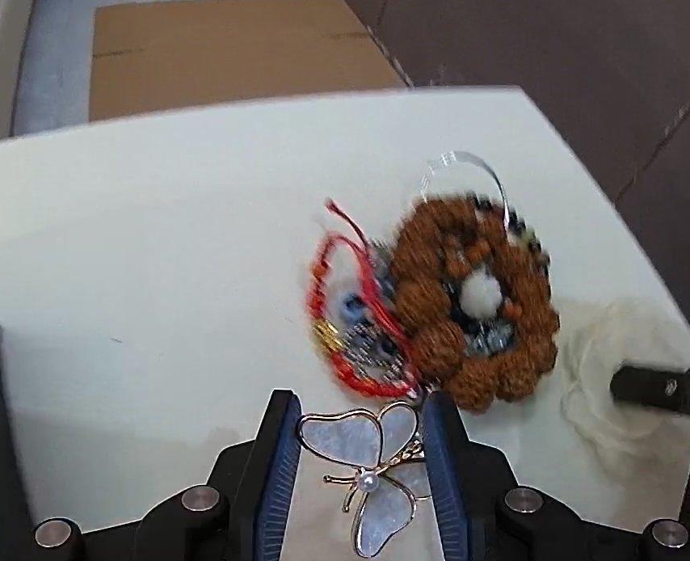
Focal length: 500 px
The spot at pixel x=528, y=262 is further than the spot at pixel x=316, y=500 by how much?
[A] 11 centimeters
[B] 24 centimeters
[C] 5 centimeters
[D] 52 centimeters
[C] 5 centimeters
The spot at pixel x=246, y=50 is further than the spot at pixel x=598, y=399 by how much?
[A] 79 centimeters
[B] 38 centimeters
[A] 79 centimeters
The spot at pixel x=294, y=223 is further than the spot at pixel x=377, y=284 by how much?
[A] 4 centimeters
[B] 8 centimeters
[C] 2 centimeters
[A] 4 centimeters
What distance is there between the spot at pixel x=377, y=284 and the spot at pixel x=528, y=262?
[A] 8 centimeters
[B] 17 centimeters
[A] 8 centimeters
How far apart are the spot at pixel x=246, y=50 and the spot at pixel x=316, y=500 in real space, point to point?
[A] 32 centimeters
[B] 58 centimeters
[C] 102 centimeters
[C] 102 centimeters
